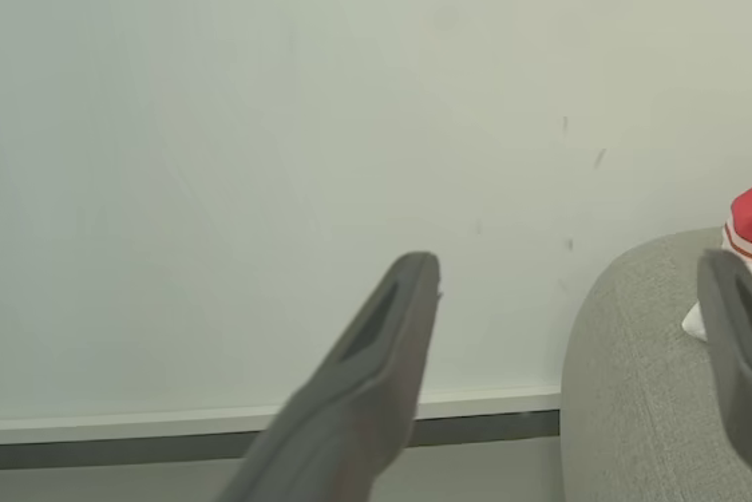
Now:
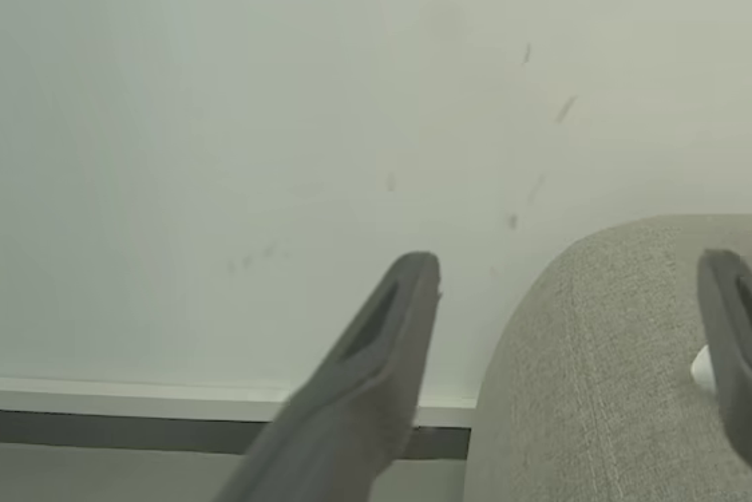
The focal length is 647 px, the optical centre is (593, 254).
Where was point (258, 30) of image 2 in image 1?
[380, 142]
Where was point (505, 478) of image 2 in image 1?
[588, 407]
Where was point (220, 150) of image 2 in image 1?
[361, 226]
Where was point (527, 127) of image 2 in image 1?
[572, 179]
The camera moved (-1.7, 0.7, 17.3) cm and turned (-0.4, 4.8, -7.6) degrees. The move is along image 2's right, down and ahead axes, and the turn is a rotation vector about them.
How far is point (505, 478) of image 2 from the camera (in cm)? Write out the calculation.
Same point in image 1: (588, 407)
Lens distortion: small
Without the rotation = (588, 407) rotated by (0.4, -4.8, 7.6) degrees = (514, 397)
Parallax in y = 397 - 478 = -81 px
Pixels from centre = 397 - 254 = 143 px
Depth = (focal length × move down - pixels from centre × move ahead) / parallax = (647 × 0.7 - 143 × 17.3) / (-81) = (452.9 - 2473.9) / (-81) = -2021 / (-81) = 25.0 cm
